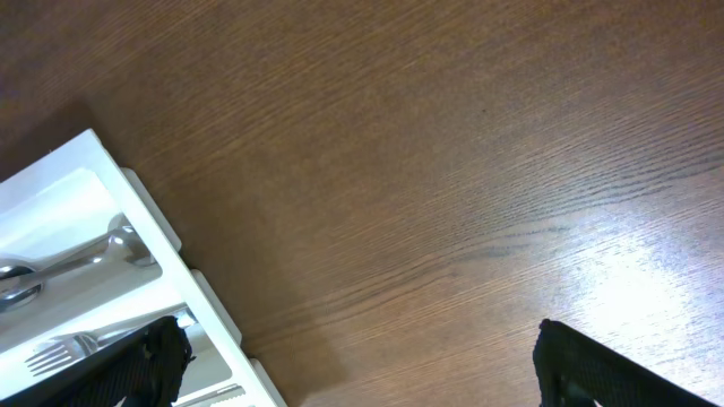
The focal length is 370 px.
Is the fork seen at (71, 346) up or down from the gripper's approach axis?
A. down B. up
A
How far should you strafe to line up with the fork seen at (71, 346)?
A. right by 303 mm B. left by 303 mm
B
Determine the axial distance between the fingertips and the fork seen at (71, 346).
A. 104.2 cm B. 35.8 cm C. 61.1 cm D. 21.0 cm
D
